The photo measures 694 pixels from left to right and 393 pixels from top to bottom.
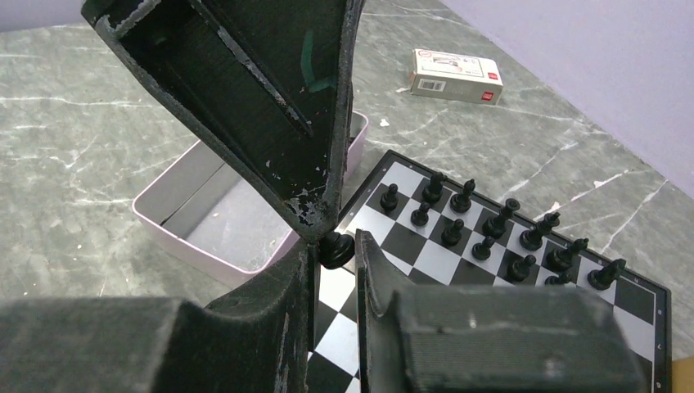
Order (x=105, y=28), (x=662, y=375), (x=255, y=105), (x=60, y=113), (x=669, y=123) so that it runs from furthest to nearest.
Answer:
(x=669, y=123) → (x=60, y=113) → (x=662, y=375) → (x=255, y=105) → (x=105, y=28)

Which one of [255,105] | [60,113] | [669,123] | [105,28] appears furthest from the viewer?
[669,123]

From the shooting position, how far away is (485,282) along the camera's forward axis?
0.290 metres

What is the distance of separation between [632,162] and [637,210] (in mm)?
80

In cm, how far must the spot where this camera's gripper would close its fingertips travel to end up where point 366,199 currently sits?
17.9

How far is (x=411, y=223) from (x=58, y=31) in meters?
0.510

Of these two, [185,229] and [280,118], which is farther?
[185,229]

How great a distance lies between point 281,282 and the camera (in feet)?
0.286

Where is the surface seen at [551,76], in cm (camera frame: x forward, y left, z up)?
(50.8, -28.5, 17.0)

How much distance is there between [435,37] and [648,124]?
30.8 centimetres

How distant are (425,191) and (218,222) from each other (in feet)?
0.624

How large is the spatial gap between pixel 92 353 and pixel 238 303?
42mm

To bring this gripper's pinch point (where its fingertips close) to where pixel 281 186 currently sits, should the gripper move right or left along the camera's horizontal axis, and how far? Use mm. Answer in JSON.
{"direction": "left", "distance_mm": 17}

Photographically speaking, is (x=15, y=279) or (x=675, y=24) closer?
(x=15, y=279)

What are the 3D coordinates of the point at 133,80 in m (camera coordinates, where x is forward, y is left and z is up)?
(0.412, 0.257, 0.134)

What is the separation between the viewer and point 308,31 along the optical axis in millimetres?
98

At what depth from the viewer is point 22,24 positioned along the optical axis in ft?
1.480

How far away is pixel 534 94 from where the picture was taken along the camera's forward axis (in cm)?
49.2

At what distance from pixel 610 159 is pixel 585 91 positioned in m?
0.106

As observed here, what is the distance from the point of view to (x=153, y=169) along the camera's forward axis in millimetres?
339

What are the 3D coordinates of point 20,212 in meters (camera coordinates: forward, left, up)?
(0.297, 0.281, -0.015)

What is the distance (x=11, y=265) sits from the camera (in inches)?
10.60

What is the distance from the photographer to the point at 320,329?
0.253 metres

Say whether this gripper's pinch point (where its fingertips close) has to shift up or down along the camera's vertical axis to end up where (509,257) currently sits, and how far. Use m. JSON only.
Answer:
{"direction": "down", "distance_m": 0.036}

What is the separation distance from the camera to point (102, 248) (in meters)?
0.286

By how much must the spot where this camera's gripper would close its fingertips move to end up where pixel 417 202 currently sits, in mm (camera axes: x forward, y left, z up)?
(182, -66, 11)

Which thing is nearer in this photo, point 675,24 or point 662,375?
point 662,375
